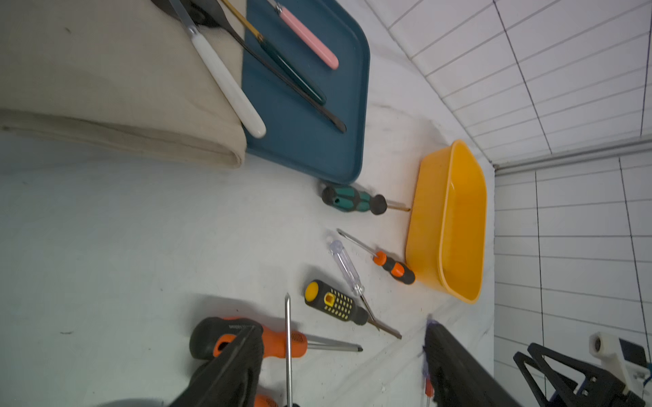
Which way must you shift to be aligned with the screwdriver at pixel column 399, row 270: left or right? right
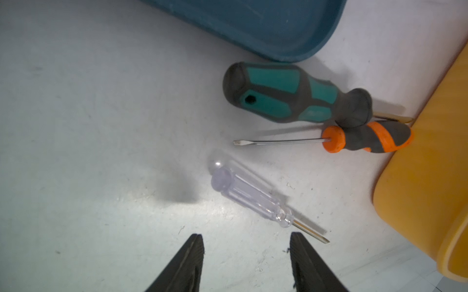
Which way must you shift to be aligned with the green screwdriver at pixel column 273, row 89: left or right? right
